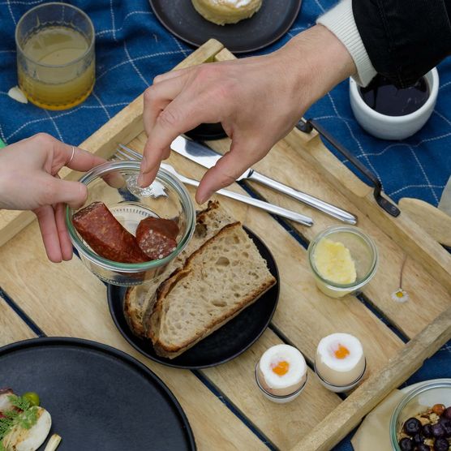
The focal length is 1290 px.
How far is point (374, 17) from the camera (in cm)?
103.2
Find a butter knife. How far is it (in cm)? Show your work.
Pixel: (253, 175)
Opposite edges: (172, 143), (355, 221)
Size in the image = √((355 − 172)² + (221 − 143)²) = 199 px
Actual size ≈ 18.5 cm
Depth = focal length × actual size / size in the image = 1290 × 18.5 / 199 = 119.9 cm
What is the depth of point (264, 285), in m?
1.12
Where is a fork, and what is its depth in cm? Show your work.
Pixel: (225, 192)
Opposite edges: (116, 150), (312, 225)
Size in the image = √((312 − 116)² + (225 − 150)²) = 210 px
Actual size ≈ 19.2 cm
Depth = focal length × actual size / size in the image = 1290 × 19.2 / 210 = 117.9 cm
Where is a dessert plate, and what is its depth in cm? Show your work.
Pixel: (219, 338)
Opposite edges: (130, 343), (274, 311)
Size in the image = √((274 − 130)² + (343 − 311)²) = 148 px
Actual size ≈ 12.9 cm
Depth = focal length × actual size / size in the image = 1290 × 12.9 / 148 = 112.4 cm
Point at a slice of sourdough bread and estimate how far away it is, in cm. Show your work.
Pixel: (208, 291)
Opposite edges: (154, 346), (253, 242)
Size in the image = √((253 − 154)² + (346 − 242)²) = 144 px
Actual size ≈ 12.6 cm
Depth = focal length × actual size / size in the image = 1290 × 12.6 / 144 = 112.9 cm
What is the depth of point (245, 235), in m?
1.14
